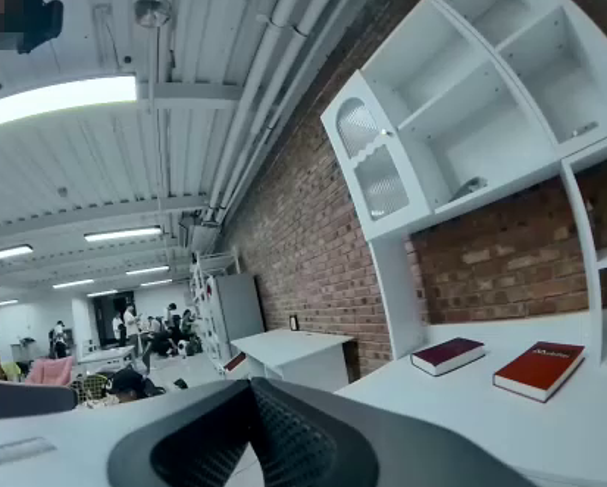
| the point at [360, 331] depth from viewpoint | 1.362 metres |
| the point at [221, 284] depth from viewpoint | 2.428 metres |
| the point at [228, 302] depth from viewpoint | 2.404 metres |
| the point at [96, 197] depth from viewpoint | 2.125 metres |
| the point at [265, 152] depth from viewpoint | 2.123 metres |
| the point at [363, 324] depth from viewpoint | 1.343 metres |
